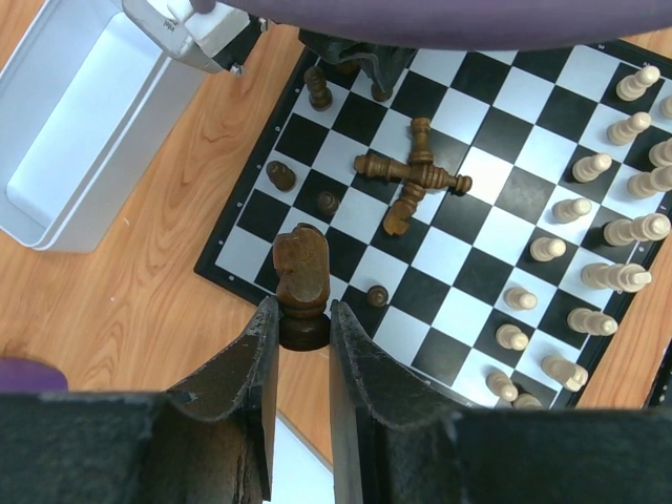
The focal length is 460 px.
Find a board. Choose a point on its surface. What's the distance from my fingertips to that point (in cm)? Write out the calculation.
Where the fingertips would meet: pixel (306, 309), depth: about 14.9 cm
Board: pixel (523, 109), depth: about 31.6 cm
Ahead = object depth - fingertip depth = 31.6 - 14.9 = 16.7 cm
Right of the fingertips: about 15.0 cm
Down from the fingertips: about -12.0 cm
Straight-line distance = sqrt(ahead^2 + right^2 + down^2) = sqrt(16.7^2 + 15.0^2 + (-12.0)^2) = 25.5 cm
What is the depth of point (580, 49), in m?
0.312
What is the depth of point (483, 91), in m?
0.320
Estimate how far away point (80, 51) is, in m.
0.370
